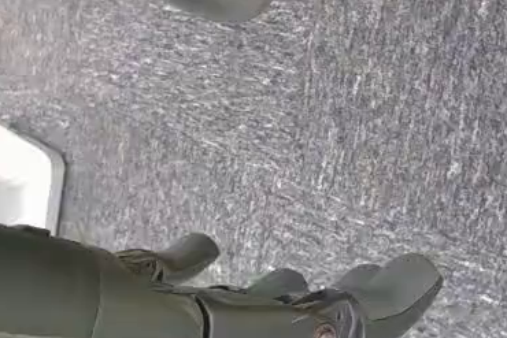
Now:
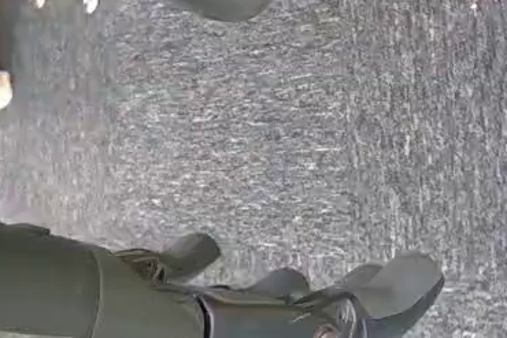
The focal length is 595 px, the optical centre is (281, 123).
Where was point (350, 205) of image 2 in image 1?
[292, 127]
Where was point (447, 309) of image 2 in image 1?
[355, 238]
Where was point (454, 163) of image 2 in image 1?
[393, 112]
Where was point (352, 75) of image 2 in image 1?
[322, 5]
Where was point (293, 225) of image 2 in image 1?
[238, 131]
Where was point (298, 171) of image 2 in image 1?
[251, 83]
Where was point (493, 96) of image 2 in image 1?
[445, 60]
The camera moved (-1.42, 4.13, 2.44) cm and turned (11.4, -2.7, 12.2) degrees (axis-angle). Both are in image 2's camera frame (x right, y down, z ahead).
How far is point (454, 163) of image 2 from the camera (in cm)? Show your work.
In image 1: (393, 112)
Lens distortion: small
Without the rotation = (393, 112) rotated by (-11.4, 2.7, -12.2) degrees = (432, 204)
Parallax in y = 204 − 163 = 41 px
Pixels from centre = 204 − 123 = 81 px
Depth = (focal length × move down − pixels from centre × move ahead) ÷ parallax = (595 × 4.13 − 81 × 2.44) ÷ 41 = (2457.35 − 197.64) ÷ 41 = 2259.71 ÷ 41 = 55.1 cm
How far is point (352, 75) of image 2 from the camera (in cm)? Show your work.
In image 1: (322, 5)
Lens distortion: small
Without the rotation = (322, 5) rotated by (-11.4, 2.7, -12.2) degrees = (336, 115)
Parallax in y = 115 − 75 = 40 px
Pixels from centre = 115 − 123 = -8 px
Depth = (focal length × move down − pixels from centre × move ahead) ÷ parallax = (595 × 4.13 − (-8) × 2.44) ÷ 40 = (2457.35 − (-19.52)) ÷ 40 = 2476.87 ÷ 40 = 61.9 cm
